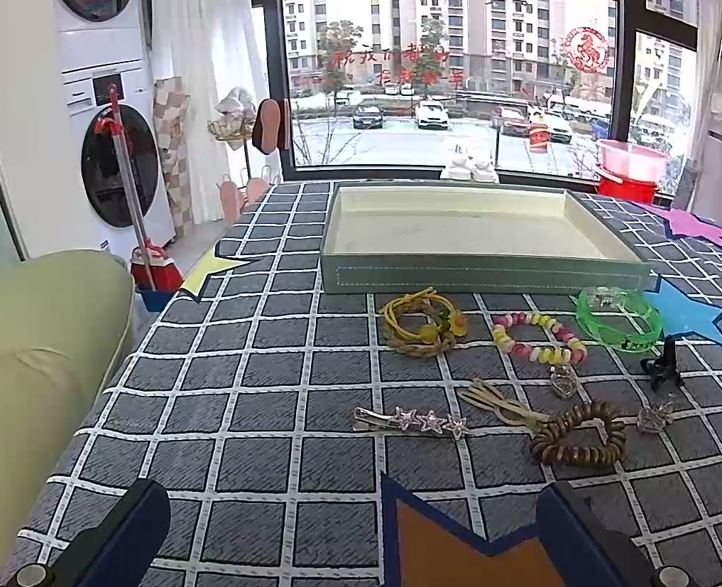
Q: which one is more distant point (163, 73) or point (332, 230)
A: I think point (163, 73).
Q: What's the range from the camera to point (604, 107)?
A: Somewhere near 1899 millimetres.
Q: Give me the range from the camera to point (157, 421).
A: Looks like 233 millimetres.
